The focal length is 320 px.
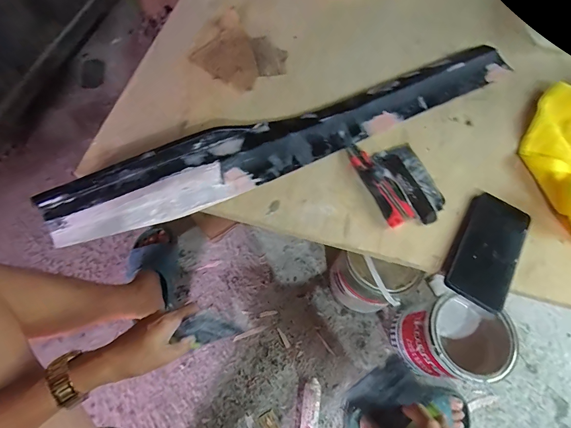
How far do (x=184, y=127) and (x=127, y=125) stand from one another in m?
0.084

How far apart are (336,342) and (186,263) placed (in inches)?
16.94

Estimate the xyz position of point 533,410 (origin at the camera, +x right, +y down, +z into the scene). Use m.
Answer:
(0.568, 0.450, 0.732)

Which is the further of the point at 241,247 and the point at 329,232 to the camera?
the point at 241,247

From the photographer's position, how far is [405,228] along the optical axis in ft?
1.496

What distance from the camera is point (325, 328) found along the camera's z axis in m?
0.780

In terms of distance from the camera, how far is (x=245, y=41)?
0.567 meters

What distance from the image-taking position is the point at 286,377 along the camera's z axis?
2.404 feet

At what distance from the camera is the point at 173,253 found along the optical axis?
2.746 ft

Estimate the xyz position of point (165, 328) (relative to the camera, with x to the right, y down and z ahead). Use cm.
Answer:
(-15.6, 14.9, 41.4)

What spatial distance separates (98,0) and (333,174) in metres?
1.195

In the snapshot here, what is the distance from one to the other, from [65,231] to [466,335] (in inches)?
29.64

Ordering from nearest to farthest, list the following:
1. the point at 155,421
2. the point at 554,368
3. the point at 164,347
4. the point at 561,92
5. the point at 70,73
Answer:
the point at 164,347, the point at 561,92, the point at 155,421, the point at 554,368, the point at 70,73

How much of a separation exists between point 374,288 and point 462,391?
0.385m

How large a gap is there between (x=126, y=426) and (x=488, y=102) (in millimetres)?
958

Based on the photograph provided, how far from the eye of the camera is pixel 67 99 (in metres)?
1.001

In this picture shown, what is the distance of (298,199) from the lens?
1.513 ft

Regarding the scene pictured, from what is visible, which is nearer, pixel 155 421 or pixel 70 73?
pixel 155 421

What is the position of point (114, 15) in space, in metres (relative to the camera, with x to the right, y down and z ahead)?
(-0.641, -0.748, 1.201)

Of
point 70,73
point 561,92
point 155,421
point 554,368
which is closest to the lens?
point 561,92

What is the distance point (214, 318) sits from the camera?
1.436 ft

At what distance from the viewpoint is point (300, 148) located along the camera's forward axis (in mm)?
478

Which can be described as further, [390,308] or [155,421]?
[390,308]
